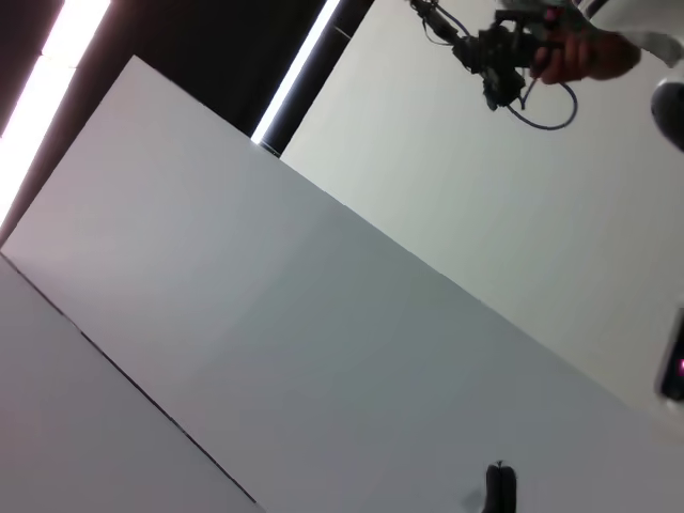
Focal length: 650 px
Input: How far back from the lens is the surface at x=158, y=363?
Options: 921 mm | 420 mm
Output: 921 mm
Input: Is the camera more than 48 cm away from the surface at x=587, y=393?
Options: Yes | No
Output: Yes
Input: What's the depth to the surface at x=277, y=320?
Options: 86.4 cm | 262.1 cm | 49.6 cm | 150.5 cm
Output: 86.4 cm
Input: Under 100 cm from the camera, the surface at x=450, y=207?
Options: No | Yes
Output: No
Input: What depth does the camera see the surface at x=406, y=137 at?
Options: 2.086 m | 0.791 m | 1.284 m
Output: 2.086 m
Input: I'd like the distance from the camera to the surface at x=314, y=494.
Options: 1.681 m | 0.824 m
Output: 0.824 m
